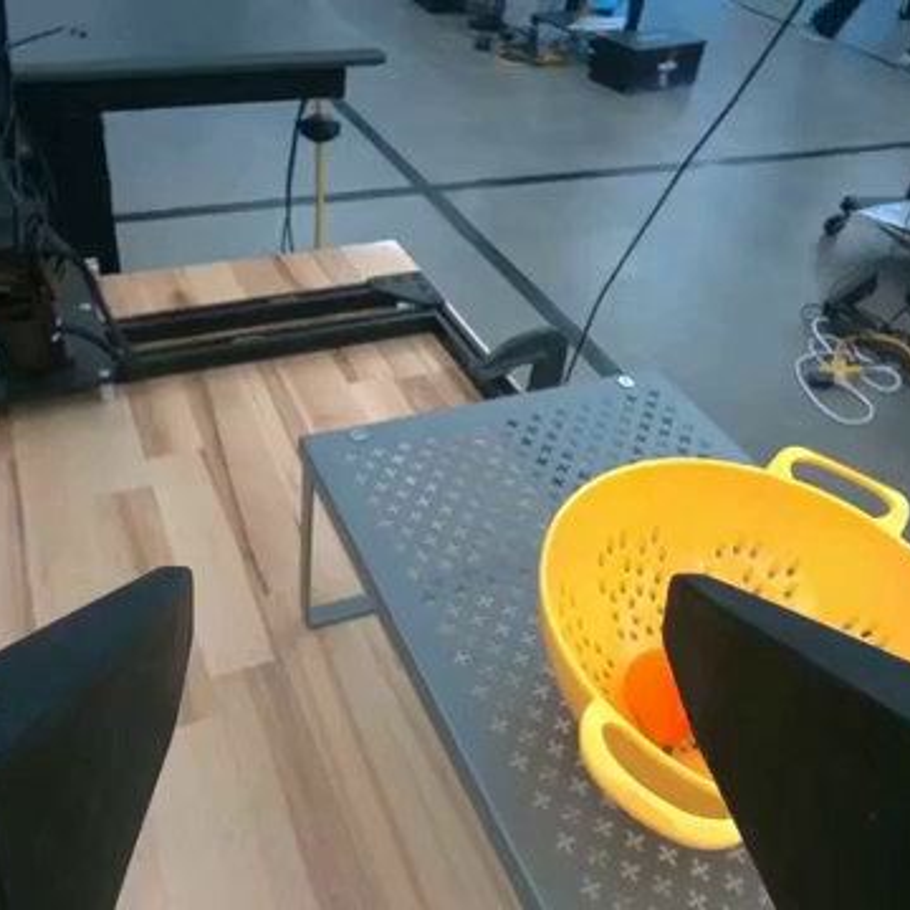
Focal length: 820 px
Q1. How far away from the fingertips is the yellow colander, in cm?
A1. 26.7 cm.

